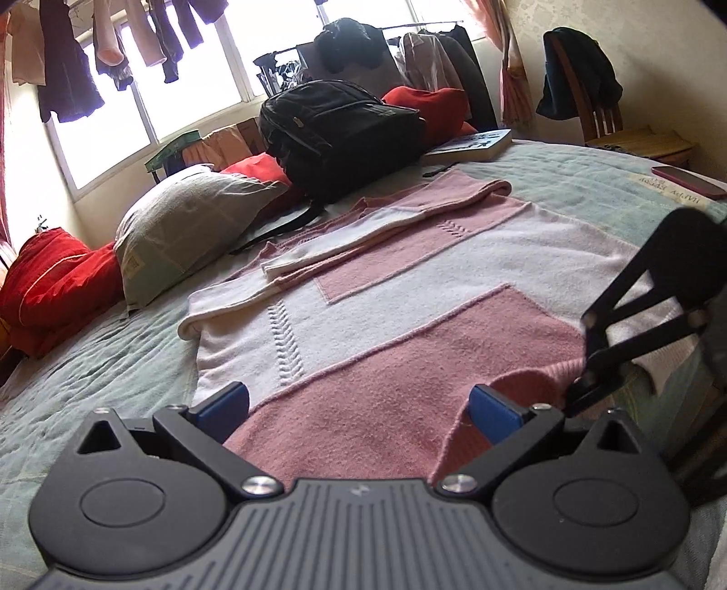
Q1. what depth is the surface at 249,148 at
A) 0.41 metres B) 1.75 metres C) 0.85 metres
A1. B) 1.75 metres

Q2. Looking at this photo, what's the depth of the surface at 234,482?
A) 0.03 metres B) 0.11 metres C) 0.06 metres
A2. C) 0.06 metres

Q3. Say whether the surface at 441,295 sits closer to the lens than the surface at 483,93 does.
A) No B) Yes
A3. B) Yes

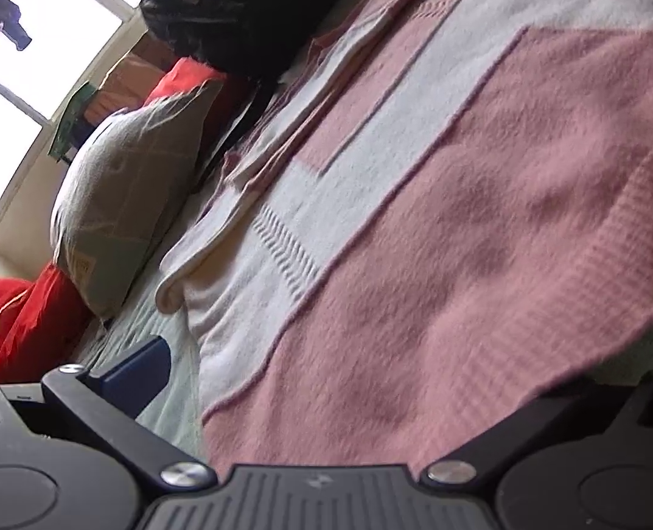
Q4. what depth is the surface at 232,164 at
A) 0.55 metres B) 0.37 metres
A4. A) 0.55 metres

Q5. Looking at this photo, what's the depth of the surface at 327,174?
A) 0.81 metres B) 0.31 metres C) 0.50 metres D) 1.32 metres
A5. B) 0.31 metres

Q6. Say whether the surface at 235,402 sits closer to the lens than the surface at 226,34 does.
A) Yes B) No
A6. A) Yes

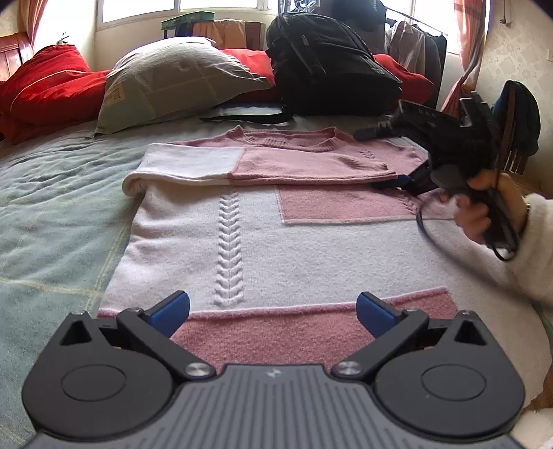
Q7. what depth is the surface at 155,206 at
A) 0.25 metres B) 0.37 metres
A7. A) 0.25 metres

Q8. Looking at this photo, what's the depth of the surface at 251,252?
A) 0.33 metres B) 0.22 metres
A8. B) 0.22 metres

Q9. Say whether the surface at 302,293 sits closer to the lens than the surface at 194,158 does.
A) Yes B) No
A9. A) Yes

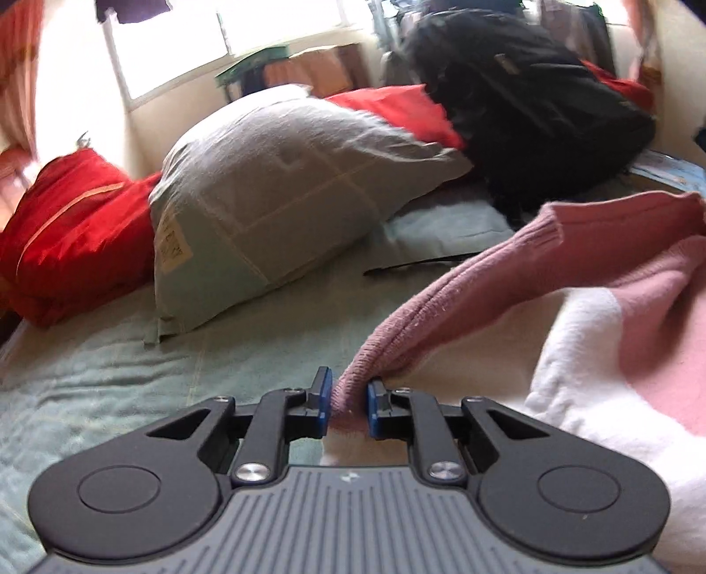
Q10. what depth is the surface at 231,146 at
A) 0.20 metres B) 0.42 metres C) 0.04 metres D) 0.09 metres
A10. B) 0.42 metres

Q11. Looking at this photo, what's the depth of the surface at 209,31?
A) 1.48 metres B) 2.43 metres
A11. A) 1.48 metres

Q12. Say whether the surface at 521,215 sits closer to the lens than the surface at 362,53 does.
A) Yes B) No
A12. A) Yes

